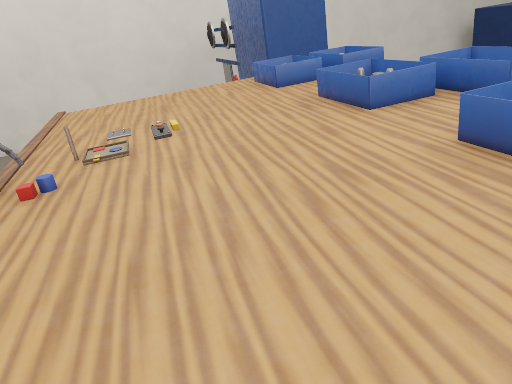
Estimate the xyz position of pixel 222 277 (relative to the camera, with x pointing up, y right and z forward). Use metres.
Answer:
(-0.174, -0.068, 0.794)

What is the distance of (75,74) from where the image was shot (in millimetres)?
5778

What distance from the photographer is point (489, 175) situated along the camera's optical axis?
1.045 m

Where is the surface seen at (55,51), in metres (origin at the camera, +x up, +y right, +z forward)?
(2.016, -2.877, 5.602)

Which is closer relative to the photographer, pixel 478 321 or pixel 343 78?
pixel 478 321

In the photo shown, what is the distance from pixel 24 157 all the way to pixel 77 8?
177.63 inches

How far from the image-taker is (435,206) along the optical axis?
0.934 metres

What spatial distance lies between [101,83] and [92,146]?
441.3cm

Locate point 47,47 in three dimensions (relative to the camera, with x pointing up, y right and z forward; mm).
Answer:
(2056, -2967, 5556)

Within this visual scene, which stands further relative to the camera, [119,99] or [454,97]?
[119,99]

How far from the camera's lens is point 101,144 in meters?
2.032

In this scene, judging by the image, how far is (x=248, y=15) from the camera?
438.1 centimetres

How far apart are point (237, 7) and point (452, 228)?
4536mm

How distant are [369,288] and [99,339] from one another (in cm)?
48.2

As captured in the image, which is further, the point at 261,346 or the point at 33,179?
the point at 33,179

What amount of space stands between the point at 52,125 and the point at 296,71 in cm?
176.8

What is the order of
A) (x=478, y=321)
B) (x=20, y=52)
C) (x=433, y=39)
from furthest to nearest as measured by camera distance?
(x=433, y=39) > (x=20, y=52) > (x=478, y=321)

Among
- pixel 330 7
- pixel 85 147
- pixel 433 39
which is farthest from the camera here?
pixel 433 39

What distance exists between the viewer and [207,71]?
633.7cm

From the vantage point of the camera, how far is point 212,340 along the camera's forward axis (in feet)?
2.090

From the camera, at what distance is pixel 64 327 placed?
2.366ft

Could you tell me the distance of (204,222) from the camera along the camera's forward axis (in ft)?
3.390

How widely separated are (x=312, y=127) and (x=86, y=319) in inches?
50.13
